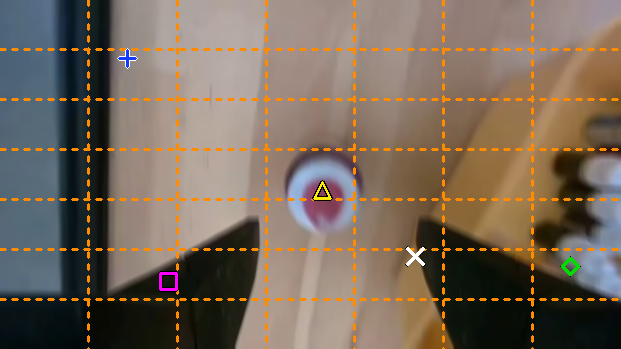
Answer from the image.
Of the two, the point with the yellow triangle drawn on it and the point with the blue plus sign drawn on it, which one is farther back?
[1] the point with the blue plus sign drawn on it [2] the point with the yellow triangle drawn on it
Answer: 1
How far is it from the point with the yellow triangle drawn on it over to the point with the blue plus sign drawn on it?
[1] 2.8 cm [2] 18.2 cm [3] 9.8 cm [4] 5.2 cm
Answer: 2
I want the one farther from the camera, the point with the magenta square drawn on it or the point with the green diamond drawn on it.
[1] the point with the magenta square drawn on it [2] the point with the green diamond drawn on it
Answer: 2
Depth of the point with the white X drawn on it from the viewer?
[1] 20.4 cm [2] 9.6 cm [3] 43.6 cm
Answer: 1
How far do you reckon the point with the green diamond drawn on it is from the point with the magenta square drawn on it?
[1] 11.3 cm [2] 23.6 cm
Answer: 2
